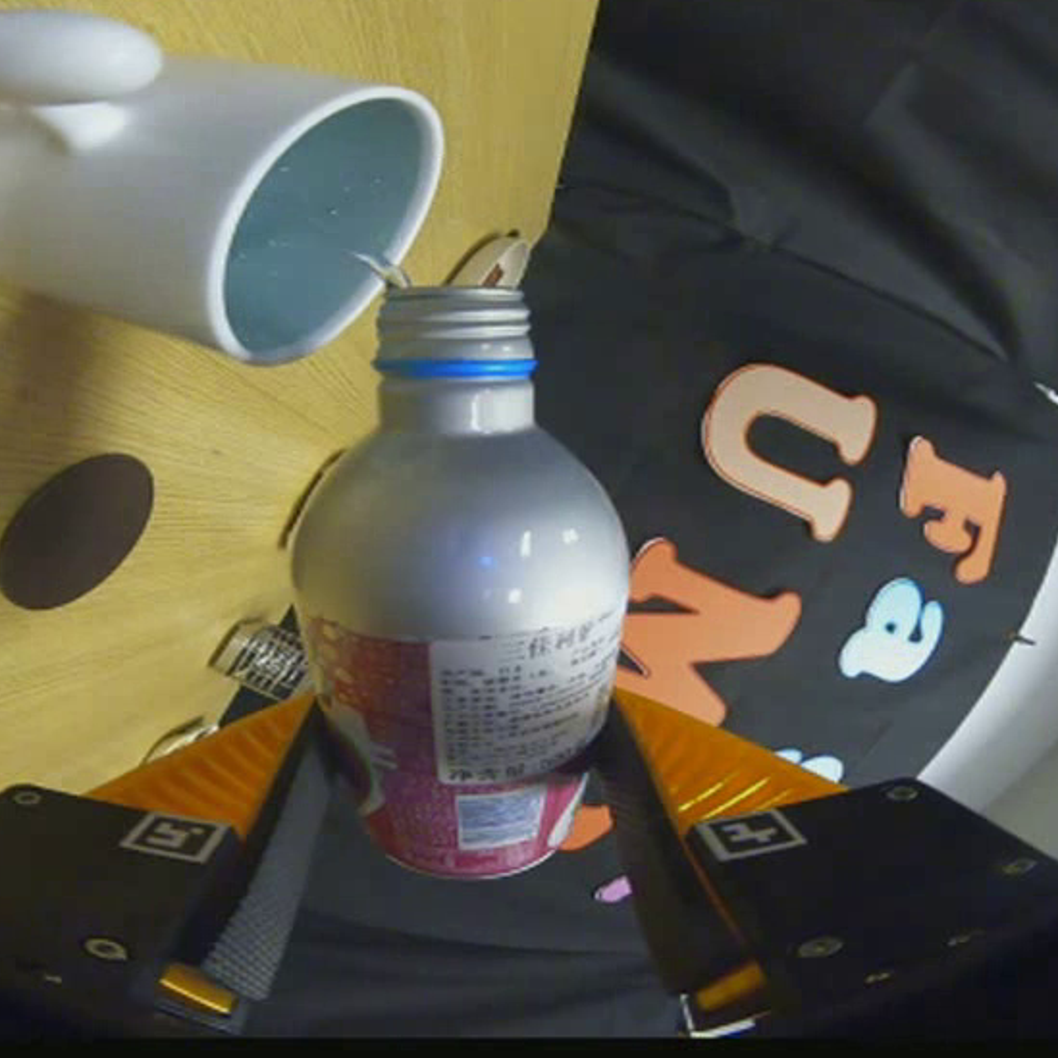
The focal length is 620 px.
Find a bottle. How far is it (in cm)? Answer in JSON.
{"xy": [461, 542], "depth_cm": 9.6}
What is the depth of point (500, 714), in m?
0.102
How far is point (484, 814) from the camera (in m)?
0.111
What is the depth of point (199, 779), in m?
0.093
